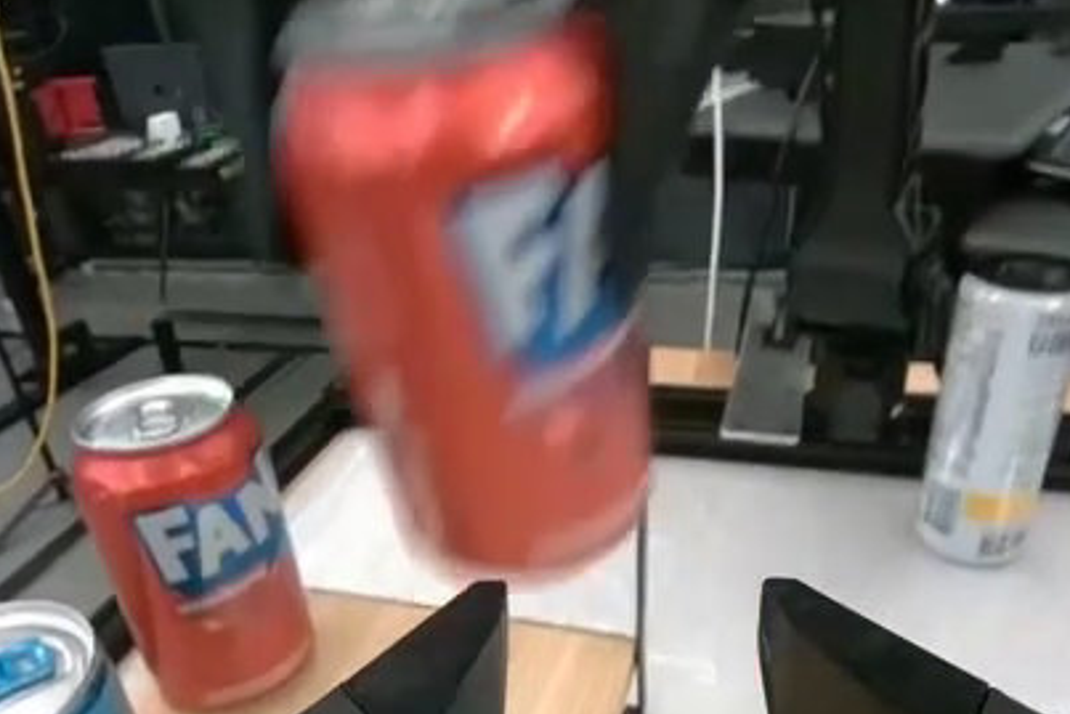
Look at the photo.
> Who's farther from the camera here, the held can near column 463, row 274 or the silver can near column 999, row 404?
silver can
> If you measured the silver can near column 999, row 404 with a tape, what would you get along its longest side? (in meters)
0.155
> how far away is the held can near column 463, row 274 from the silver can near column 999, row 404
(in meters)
0.341
